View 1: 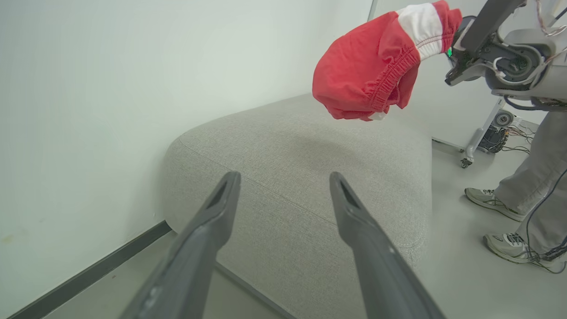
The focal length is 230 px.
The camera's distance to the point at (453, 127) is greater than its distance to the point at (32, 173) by forty-seven inches.
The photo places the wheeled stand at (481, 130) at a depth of fifty-seven inches.
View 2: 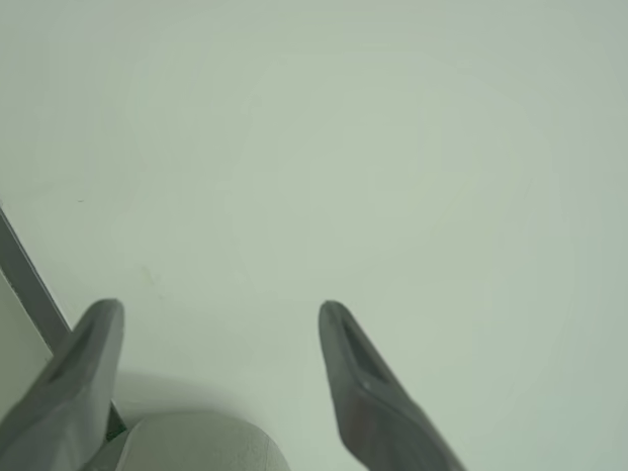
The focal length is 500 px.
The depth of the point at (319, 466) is thirty-one inches.
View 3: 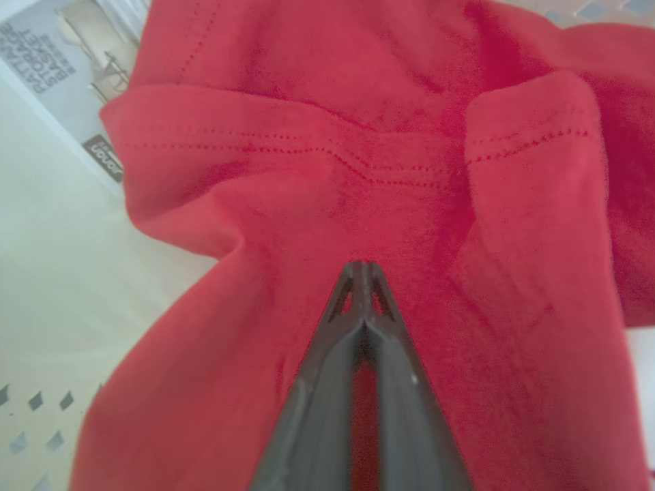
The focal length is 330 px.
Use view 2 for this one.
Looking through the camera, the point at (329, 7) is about twenty-one inches away.
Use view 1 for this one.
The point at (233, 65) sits twenty-five inches from the camera.
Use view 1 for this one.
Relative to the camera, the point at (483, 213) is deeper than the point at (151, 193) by eighteen inches.
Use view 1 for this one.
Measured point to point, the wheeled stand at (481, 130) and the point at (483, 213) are twenty-eight inches apart.
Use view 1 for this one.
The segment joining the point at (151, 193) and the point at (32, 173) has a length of nine inches.
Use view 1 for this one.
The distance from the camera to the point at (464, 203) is forty-one inches.
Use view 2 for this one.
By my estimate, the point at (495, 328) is twenty-eight inches from the camera.
